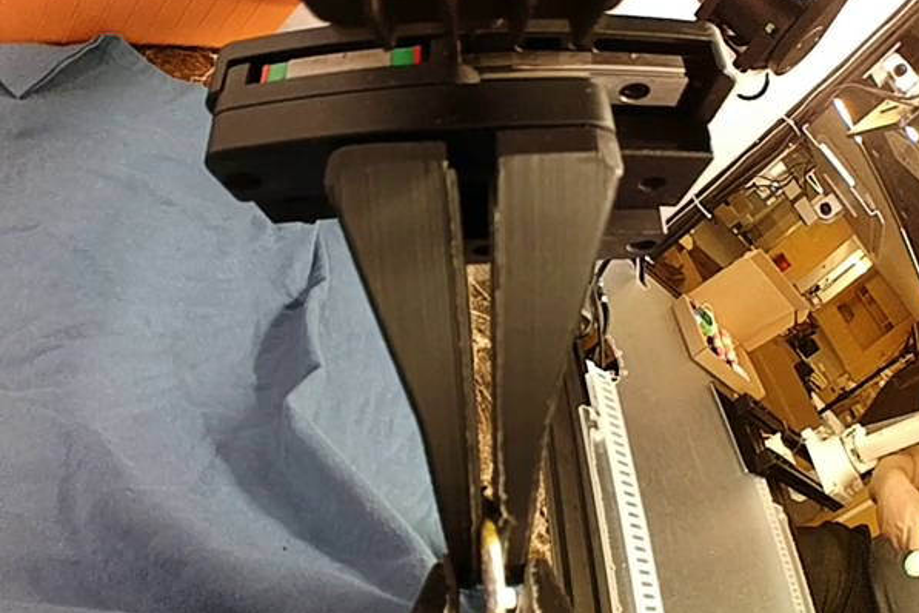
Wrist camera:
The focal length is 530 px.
1. How distant is the brooch at (x=493, y=584) from the gripper fingertips? (in cm)
1.5 cm
